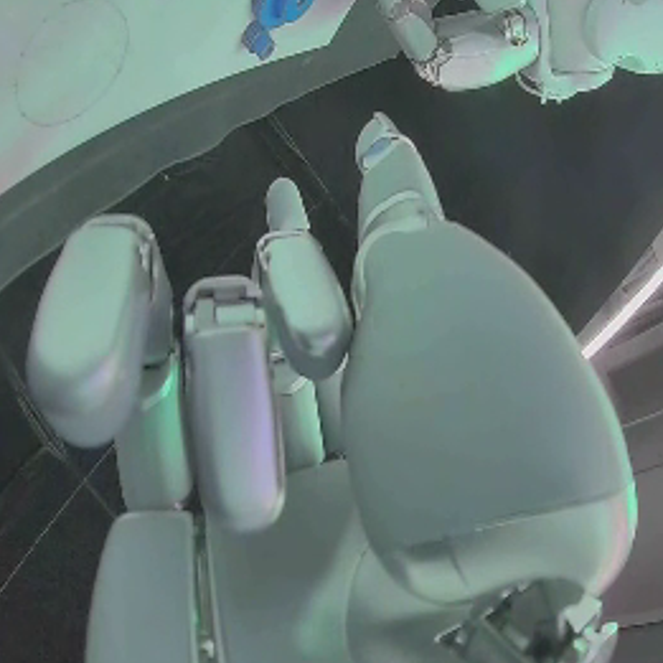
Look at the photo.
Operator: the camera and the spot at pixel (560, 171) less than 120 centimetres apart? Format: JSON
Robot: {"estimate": true}
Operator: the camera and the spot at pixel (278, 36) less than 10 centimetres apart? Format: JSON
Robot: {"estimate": false}
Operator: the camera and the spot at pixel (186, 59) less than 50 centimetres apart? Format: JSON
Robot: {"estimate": true}
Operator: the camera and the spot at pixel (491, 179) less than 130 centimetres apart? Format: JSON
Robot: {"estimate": true}
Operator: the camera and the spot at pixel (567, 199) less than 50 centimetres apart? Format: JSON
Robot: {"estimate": false}
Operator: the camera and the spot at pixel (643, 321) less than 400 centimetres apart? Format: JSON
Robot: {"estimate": true}
